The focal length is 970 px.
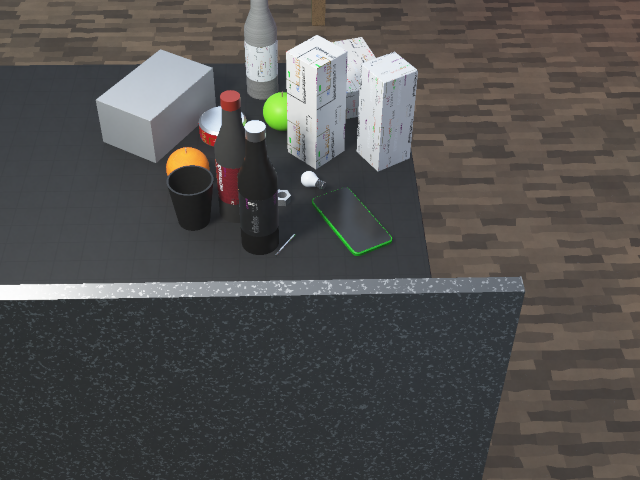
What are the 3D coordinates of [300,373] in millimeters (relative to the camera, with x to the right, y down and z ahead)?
(-21, 141, 1019)

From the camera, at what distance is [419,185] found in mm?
2848

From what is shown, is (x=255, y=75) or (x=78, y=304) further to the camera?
(x=255, y=75)

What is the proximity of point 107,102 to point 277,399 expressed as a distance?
0.801m

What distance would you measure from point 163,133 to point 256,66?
230mm

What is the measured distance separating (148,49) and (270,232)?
2028 millimetres

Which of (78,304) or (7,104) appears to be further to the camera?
(7,104)

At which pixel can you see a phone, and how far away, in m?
(351, 221), 1.575 m

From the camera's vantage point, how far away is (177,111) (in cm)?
168.8

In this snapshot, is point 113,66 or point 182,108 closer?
point 182,108

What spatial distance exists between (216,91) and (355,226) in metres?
0.460

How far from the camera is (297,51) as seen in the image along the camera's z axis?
157.0 centimetres

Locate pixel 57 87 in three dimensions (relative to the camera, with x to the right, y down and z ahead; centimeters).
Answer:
(-50.2, -29.2, 184.9)

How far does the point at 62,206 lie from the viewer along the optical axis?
160.6 centimetres

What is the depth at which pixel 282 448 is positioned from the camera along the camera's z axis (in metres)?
1.114

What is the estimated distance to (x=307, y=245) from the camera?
1545 mm

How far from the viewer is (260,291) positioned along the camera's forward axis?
937mm

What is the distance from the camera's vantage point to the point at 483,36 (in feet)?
11.265
